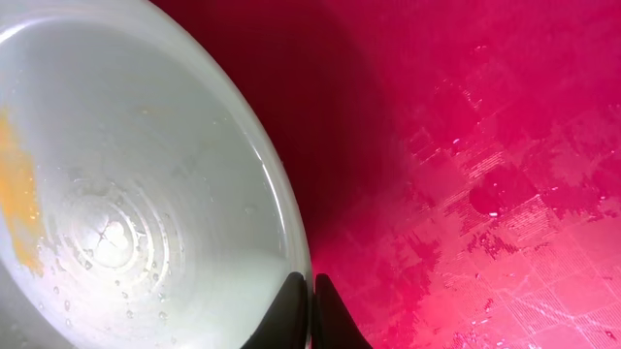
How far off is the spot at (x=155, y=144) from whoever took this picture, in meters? 0.107 meters
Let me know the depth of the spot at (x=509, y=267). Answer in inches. 3.7 inches
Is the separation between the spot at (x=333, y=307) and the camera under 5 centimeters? no
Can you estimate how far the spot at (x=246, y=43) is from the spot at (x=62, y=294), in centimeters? 13.5 centimeters
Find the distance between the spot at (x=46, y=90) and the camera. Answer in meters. 0.112 meters
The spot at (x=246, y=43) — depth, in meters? 0.101 meters
